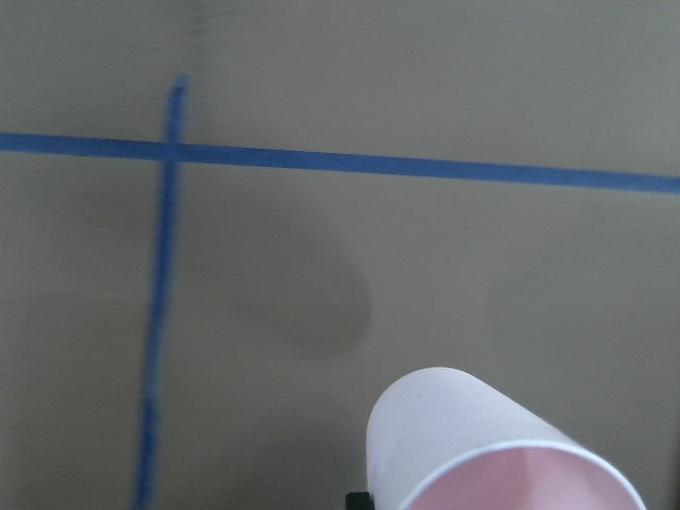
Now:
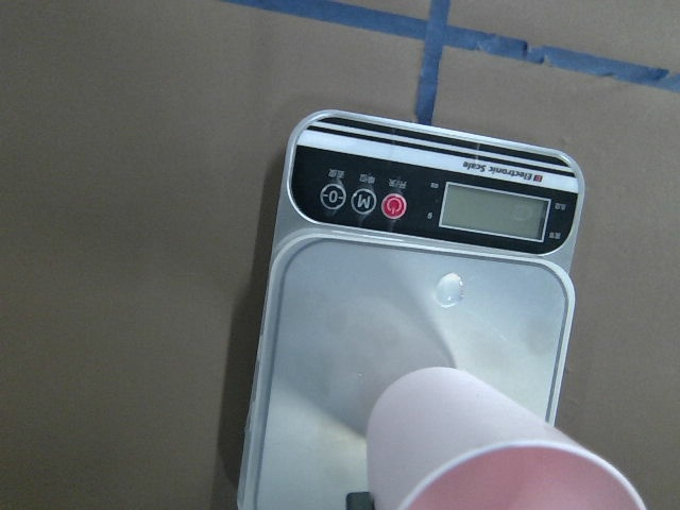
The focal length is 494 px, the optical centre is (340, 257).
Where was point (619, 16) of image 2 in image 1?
out of view
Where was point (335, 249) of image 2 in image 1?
out of view
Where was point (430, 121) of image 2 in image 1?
out of view
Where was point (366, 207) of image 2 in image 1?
out of view
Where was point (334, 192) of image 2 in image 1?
out of view
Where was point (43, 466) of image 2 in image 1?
out of view
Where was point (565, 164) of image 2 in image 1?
out of view
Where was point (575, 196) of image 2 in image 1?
out of view
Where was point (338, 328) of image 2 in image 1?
out of view
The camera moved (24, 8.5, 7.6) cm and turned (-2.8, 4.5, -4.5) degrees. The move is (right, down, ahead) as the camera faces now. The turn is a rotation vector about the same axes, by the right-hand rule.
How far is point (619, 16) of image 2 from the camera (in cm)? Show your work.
Same point in image 1: out of view, so can't triangulate
Depth: about 25.6 cm
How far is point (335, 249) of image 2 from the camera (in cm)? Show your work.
Same point in image 1: out of view, so can't triangulate
Depth: about 21.9 cm
